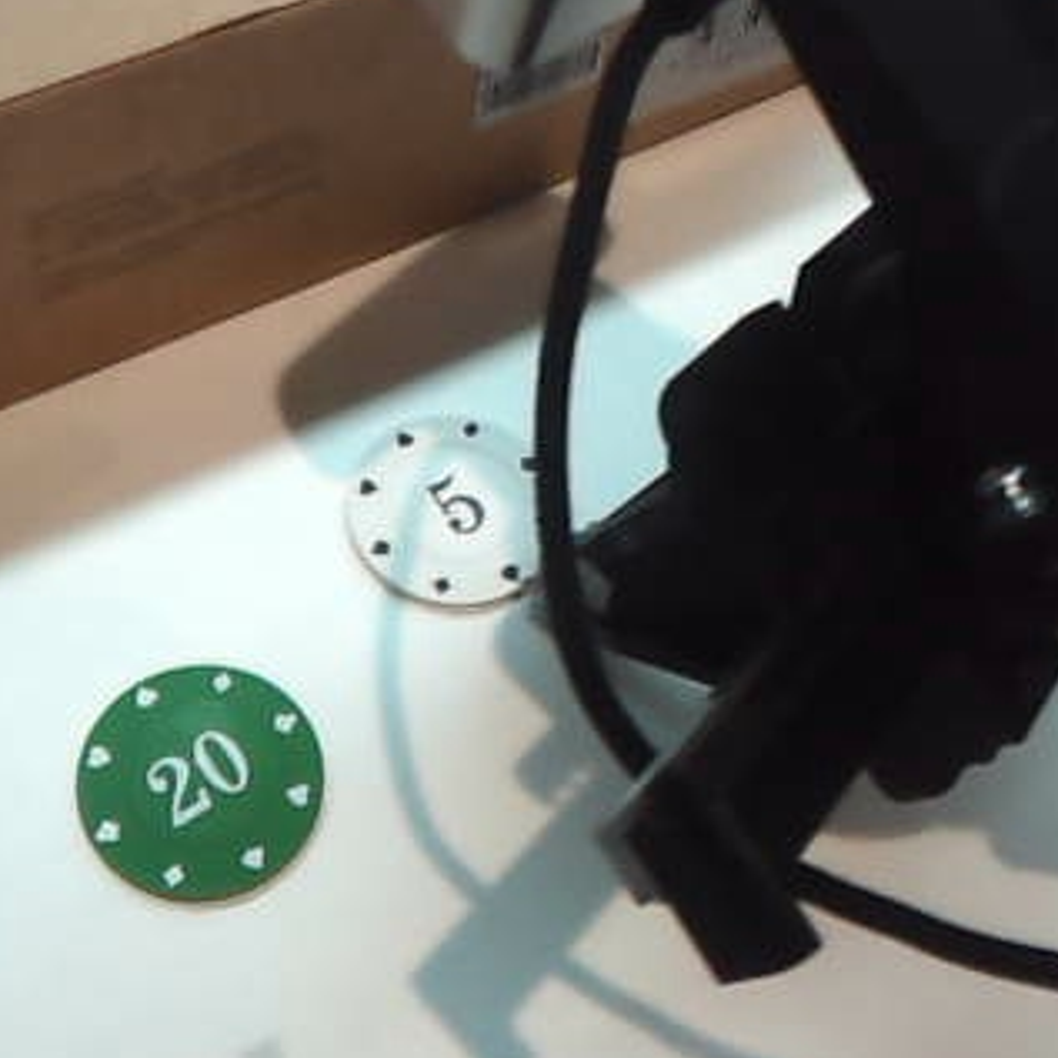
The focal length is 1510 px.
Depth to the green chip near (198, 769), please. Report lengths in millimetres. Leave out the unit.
238

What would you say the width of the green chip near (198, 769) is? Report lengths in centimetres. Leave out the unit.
3.8

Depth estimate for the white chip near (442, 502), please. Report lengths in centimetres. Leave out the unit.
26.7

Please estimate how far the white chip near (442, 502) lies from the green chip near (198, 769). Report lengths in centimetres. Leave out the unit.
6.5

